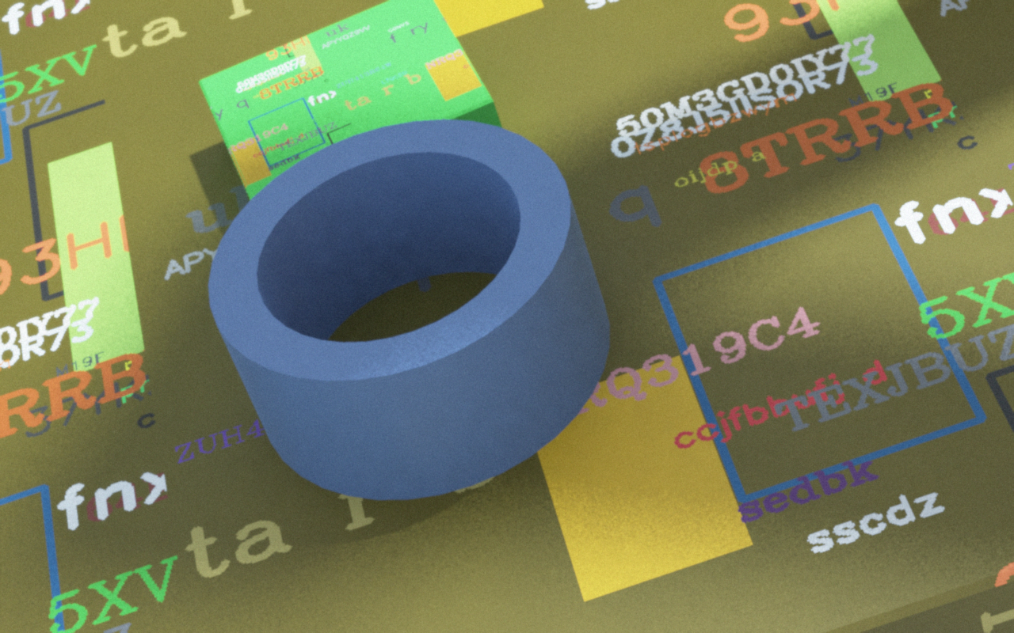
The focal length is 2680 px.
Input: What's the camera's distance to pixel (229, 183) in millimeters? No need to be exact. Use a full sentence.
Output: Pixel (229, 183) sits 858 millimetres from the camera.
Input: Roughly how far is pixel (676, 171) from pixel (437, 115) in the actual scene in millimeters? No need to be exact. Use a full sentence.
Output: Taking depth into account, pixel (676, 171) and pixel (437, 115) are 75 millimetres apart.
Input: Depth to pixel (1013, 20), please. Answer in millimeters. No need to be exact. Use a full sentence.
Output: Looking through the camera, pixel (1013, 20) is about 817 millimetres away.
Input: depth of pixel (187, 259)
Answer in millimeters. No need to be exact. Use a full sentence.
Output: Pixel (187, 259) sits 835 millimetres from the camera.
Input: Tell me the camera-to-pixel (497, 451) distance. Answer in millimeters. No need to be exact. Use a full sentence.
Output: Pixel (497, 451) appears at a camera distance of 729 millimetres.
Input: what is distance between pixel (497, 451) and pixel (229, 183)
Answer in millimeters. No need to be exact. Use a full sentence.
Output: The distance separating pixel (497, 451) and pixel (229, 183) is roughly 174 millimetres.
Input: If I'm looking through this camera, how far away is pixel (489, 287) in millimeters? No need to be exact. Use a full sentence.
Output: The camera is separated from pixel (489, 287) by 717 millimetres.
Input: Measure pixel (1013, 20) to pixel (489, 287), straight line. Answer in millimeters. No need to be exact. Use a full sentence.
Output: Pixel (1013, 20) and pixel (489, 287) sit about 205 millimetres from each other.
